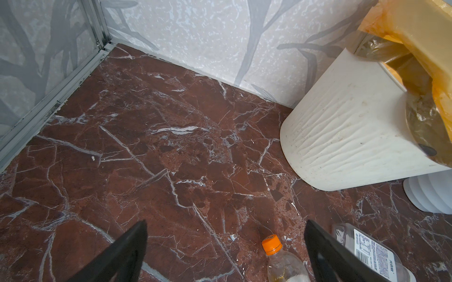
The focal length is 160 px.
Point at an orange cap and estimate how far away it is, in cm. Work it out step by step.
Position in the image: (272, 245)
Edges: (263, 248), (279, 240)
Apparent size = sqrt((279 - 263)^2 + (248 - 240)^2) = 18 px
True size: about 3.0 cm
Distance = focal length * true size / apparent size = 160 * 3.0 / 18 = 26.7 cm
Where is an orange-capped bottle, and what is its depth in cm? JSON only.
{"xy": [286, 268], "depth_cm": 24.4}
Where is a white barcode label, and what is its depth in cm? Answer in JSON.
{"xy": [372, 254], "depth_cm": 30.9}
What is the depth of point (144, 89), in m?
0.374
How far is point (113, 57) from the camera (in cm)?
38.8
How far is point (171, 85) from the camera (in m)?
0.402
